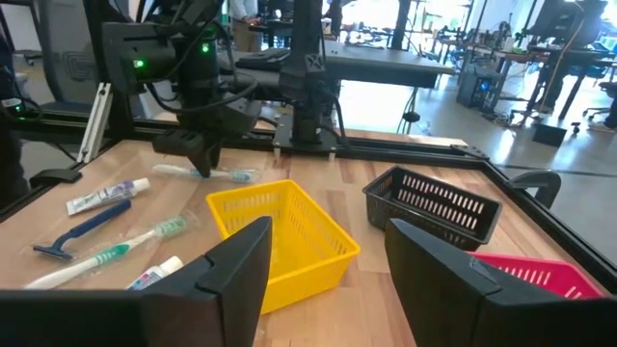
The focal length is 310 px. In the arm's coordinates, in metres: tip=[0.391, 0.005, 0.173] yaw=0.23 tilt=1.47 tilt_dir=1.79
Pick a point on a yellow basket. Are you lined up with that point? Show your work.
Yellow basket: pixel (290, 236)
Going straight down, the gripper lands: below the image
Offset right in the image ~ -0.015 m
Offset up in the image ~ 0.231 m
Image right, in the arm's axes = (cos(yaw), sin(yaw)) = (cos(0.23), sin(0.23)) = (0.974, 0.228)
Image up, in the arm's axes = (-sin(yaw), cos(yaw)) = (-0.228, 0.974)
Move = offset right * image right + offset up * image up = -0.015 * (0.974, 0.228) + 0.231 * (-0.228, 0.974) = (-0.067, 0.222) m
Target = tip + move = (0.391, 0.005) + (-0.067, 0.222) = (0.324, 0.227) m
Distance to move = sqrt((-0.067)**2 + 0.222**2) = 0.232 m
Lined up (within 0.02 m)? 0.232 >= 0.02, so no
